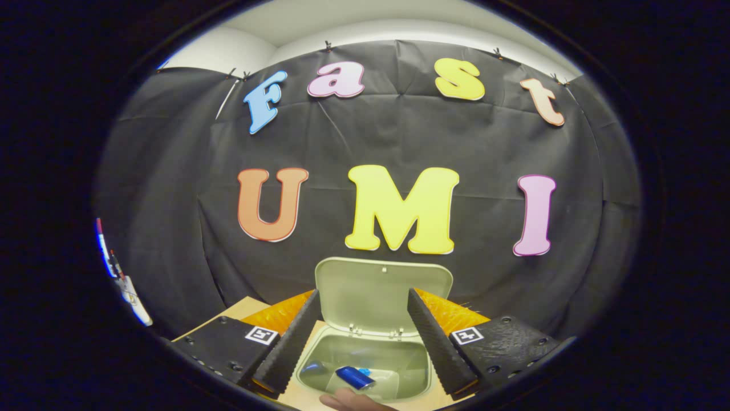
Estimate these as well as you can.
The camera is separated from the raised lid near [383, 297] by 9.0 in.
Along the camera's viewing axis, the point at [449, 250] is 20.5 in out.
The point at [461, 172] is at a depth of 19.5 in.
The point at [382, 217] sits 22.1 in from the camera.
